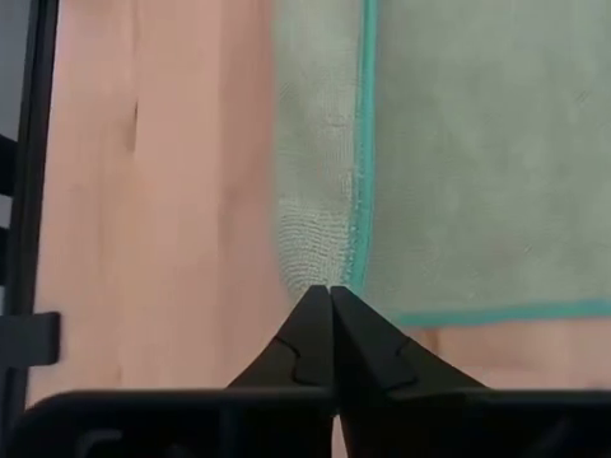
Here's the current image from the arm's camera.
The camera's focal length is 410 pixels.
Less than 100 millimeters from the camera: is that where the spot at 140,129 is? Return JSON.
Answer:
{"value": false}
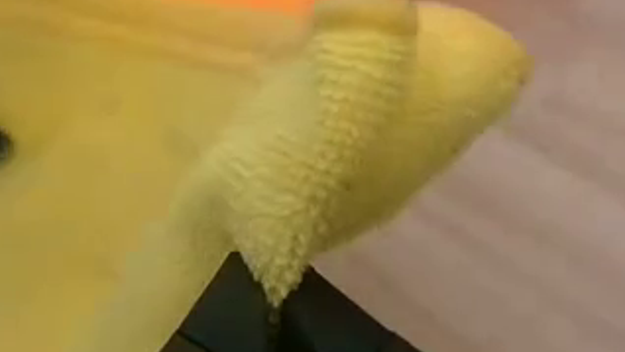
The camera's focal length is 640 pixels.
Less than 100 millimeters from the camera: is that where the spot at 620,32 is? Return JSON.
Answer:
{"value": false}
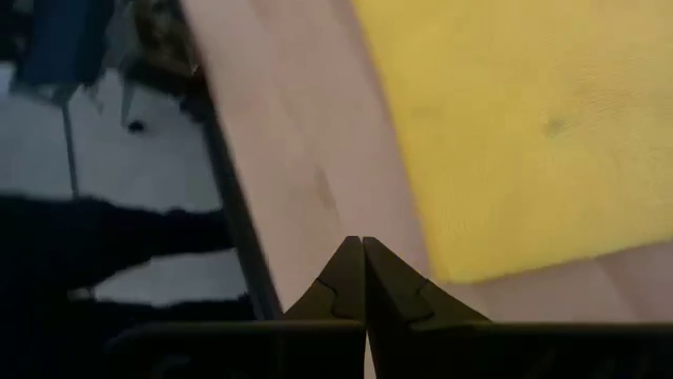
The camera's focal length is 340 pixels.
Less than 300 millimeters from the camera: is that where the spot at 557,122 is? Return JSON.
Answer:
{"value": true}
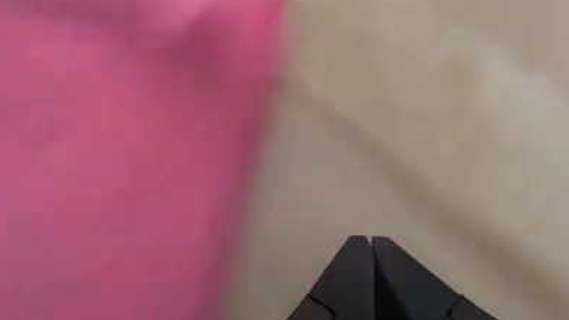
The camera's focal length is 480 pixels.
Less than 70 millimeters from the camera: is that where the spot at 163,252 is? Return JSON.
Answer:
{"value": false}
